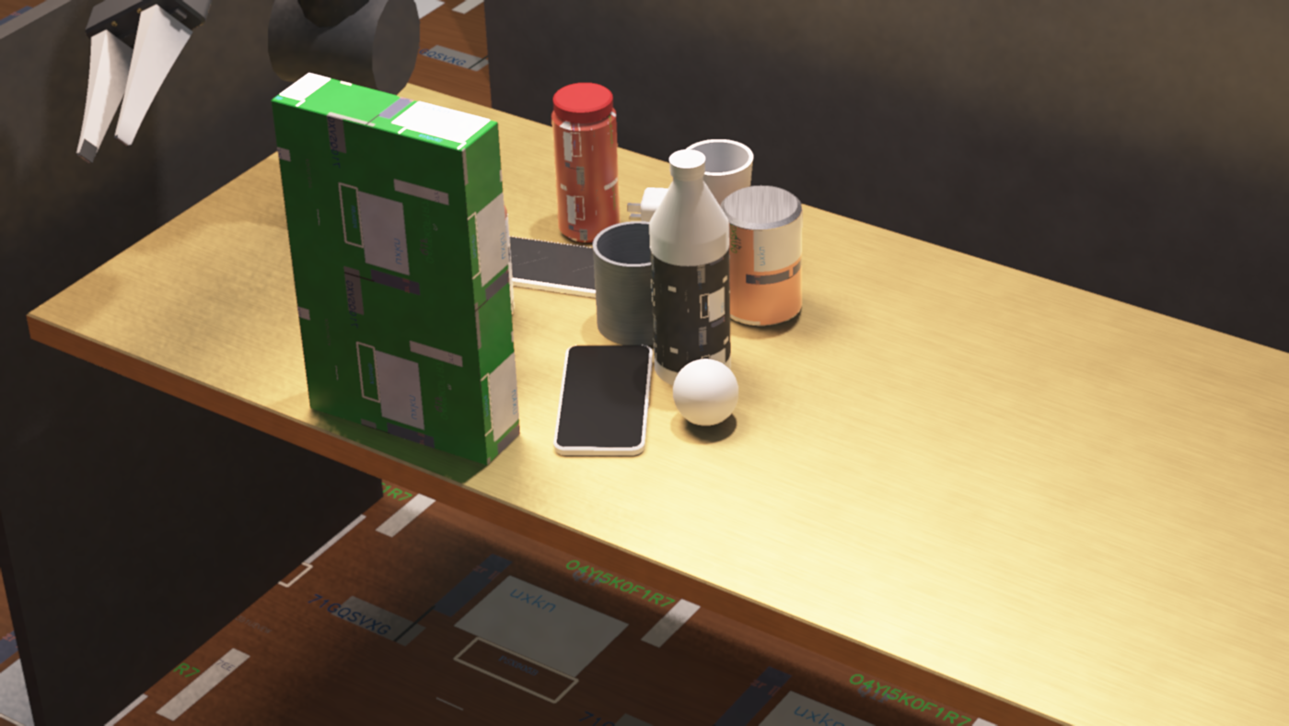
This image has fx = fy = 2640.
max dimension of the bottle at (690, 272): 0.6 ft
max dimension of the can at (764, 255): 0.4 ft
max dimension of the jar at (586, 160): 0.5 ft
